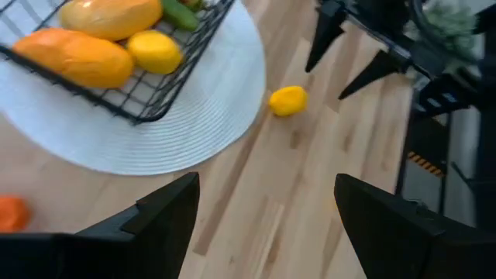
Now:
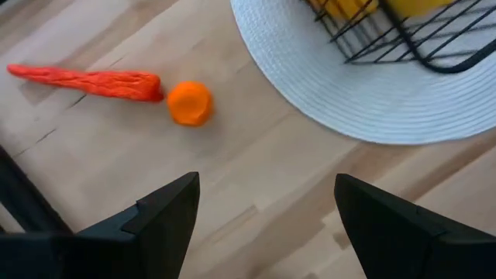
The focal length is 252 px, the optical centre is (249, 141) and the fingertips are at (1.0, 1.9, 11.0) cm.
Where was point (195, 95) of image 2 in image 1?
[1, 207]
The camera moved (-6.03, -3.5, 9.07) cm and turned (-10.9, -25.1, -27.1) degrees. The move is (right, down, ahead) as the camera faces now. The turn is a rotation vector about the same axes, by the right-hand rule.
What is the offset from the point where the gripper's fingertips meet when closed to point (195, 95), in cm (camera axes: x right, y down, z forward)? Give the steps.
Same point in image 1: (1, 207)
Lens distortion: small, but there's too little parallax to triangulate reliably
Depth ≈ 22.3 cm
Right of the camera = (x - centre x) · depth / focal length = (195 - 249) · 22.3 / 252 = -4.8 cm
Down from the camera = (y - centre y) · depth / focal length = (95 - 141) · 22.3 / 252 = -4.1 cm
From the fingertips = (right, down, depth) - fingertips = (-4.8, -4.1, 22.3) - (1.0, 1.9, 11.0) = (-5.8, -6.0, 11.3) cm
Between the fingers? no
